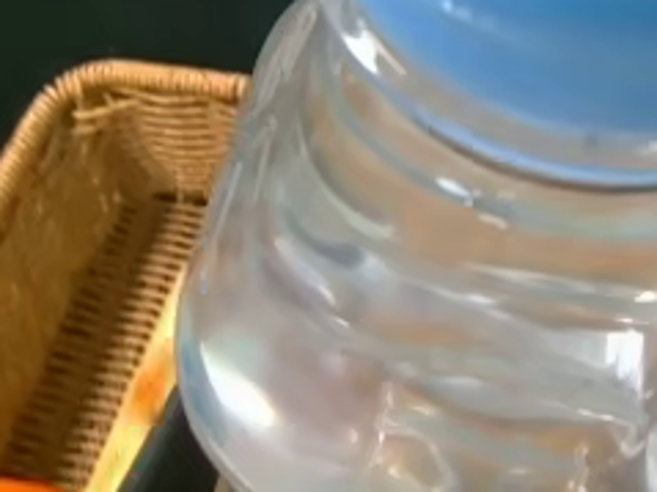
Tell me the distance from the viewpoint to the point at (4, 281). 0.305 meters
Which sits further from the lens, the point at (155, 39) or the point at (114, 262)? the point at (155, 39)
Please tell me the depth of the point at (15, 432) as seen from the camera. 0.319 meters
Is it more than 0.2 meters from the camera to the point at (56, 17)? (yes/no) yes
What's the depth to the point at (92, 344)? 0.338 meters
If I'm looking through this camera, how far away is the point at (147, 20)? 0.441 meters
